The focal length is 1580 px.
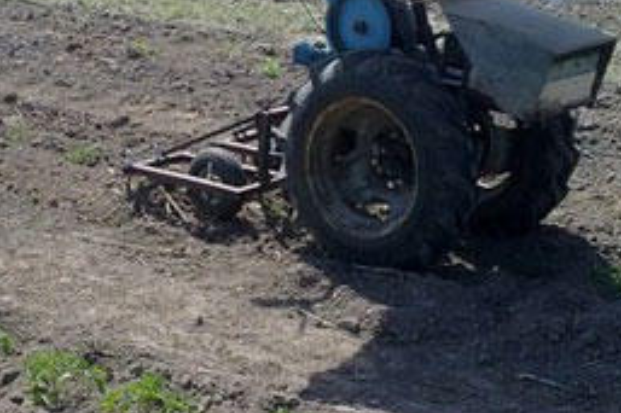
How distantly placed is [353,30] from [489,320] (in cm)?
160

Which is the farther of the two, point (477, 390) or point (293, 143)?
point (293, 143)

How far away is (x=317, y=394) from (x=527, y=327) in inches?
44.8

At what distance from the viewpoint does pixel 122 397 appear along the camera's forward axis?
6.13 metres

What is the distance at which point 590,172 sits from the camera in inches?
364

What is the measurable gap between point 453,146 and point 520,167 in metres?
0.76

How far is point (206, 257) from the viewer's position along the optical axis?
26.1 ft

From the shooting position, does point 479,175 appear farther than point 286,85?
No

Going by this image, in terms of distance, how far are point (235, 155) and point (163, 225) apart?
0.55 metres

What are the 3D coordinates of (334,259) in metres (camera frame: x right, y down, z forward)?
(0.12, 0.26, 7.73)

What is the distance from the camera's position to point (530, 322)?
7.01 m

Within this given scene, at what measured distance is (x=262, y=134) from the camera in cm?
808

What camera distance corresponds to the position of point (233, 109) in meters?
10.4

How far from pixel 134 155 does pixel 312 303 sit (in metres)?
2.48

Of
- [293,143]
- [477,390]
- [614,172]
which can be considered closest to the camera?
[477,390]

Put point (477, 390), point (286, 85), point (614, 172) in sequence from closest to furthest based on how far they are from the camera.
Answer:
1. point (477, 390)
2. point (614, 172)
3. point (286, 85)

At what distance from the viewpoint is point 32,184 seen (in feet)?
29.5

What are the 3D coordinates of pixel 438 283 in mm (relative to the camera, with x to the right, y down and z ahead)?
(590, 357, 7363)

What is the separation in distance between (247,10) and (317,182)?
6014 millimetres

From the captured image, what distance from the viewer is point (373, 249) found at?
753 centimetres

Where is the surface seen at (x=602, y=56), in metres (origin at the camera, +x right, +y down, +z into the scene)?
(1.35, -0.70, 7.42)

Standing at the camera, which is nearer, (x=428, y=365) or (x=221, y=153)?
(x=428, y=365)

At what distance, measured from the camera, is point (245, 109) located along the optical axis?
10.4 meters
